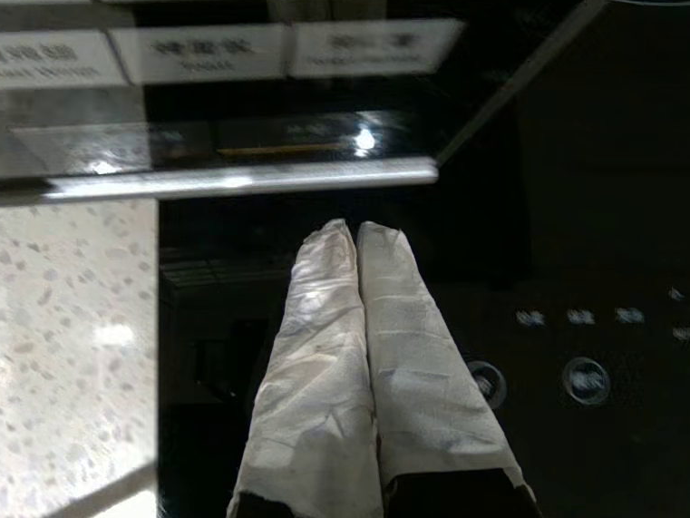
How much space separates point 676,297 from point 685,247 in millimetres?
16

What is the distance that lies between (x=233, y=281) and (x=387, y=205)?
5.2 cm

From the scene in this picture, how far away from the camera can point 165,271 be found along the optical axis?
167mm

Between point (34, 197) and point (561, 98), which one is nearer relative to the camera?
point (34, 197)

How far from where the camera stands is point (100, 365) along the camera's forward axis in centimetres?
16.0

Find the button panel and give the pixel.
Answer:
(186,53)

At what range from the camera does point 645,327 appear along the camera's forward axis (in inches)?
7.38

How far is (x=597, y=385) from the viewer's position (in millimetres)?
182

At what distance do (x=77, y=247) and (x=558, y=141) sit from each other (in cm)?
15.1

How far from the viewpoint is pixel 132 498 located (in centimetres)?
15.7

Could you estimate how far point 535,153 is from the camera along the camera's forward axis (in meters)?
0.191

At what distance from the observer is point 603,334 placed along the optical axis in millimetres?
185

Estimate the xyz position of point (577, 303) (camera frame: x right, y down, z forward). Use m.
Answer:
(0.070, 0.014, 0.185)

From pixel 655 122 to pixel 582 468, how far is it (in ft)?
0.368

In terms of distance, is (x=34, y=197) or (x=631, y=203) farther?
(x=631, y=203)

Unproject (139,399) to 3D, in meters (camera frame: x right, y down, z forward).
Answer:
(-0.058, 0.040, 0.161)

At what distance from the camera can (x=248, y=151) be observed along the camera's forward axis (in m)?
0.138
